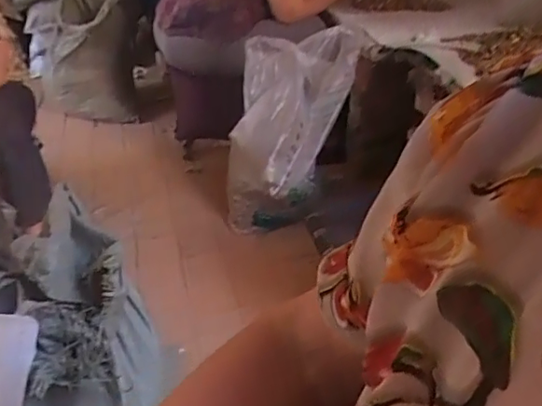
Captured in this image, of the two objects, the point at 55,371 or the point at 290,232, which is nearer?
the point at 55,371

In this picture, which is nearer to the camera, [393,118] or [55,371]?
[55,371]

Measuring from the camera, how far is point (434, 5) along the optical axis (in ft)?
6.496

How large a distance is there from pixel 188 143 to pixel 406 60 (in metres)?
0.883

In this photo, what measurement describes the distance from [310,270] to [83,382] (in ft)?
2.883

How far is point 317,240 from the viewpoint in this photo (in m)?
1.178

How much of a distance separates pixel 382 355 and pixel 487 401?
0.213 feet

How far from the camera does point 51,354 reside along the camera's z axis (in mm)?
763

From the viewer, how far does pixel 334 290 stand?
34.1 centimetres

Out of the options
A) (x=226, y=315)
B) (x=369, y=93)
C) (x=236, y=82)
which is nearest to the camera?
(x=226, y=315)

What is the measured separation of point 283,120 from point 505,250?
4.532ft

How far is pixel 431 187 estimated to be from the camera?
268mm

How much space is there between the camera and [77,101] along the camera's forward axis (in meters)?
2.328

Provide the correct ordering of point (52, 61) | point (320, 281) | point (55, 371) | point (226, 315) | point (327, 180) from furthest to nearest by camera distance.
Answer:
point (52, 61) → point (327, 180) → point (226, 315) → point (55, 371) → point (320, 281)

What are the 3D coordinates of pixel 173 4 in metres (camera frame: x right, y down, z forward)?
(-0.329, -0.675, 1.934)

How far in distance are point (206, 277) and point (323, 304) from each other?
48.40 inches

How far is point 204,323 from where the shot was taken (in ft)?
4.740

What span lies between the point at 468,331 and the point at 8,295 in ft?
2.416

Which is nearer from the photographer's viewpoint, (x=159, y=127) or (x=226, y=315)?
(x=226, y=315)

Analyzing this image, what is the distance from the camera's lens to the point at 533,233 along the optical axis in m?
0.232

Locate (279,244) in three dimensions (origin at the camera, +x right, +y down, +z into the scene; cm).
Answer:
(2.4, 11.8, 162.9)

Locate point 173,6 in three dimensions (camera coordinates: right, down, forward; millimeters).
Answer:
(-326, -661, 1921)

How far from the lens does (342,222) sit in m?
1.189
